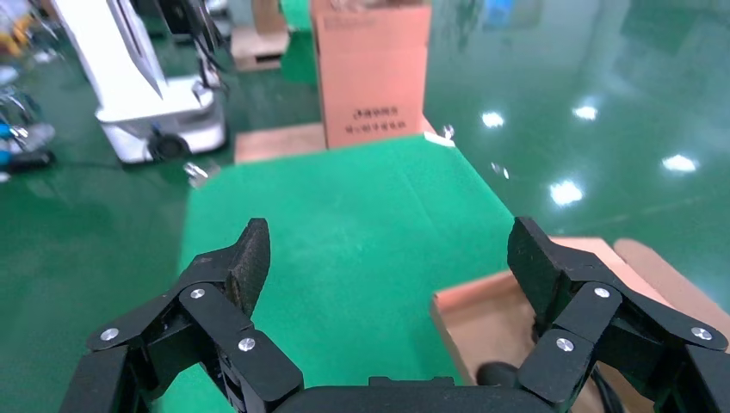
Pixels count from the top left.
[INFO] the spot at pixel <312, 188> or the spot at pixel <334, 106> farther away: the spot at pixel <334, 106>
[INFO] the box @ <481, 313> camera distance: 53.8 centimetres
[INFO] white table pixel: not in this picture
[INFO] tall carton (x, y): <371, 70>
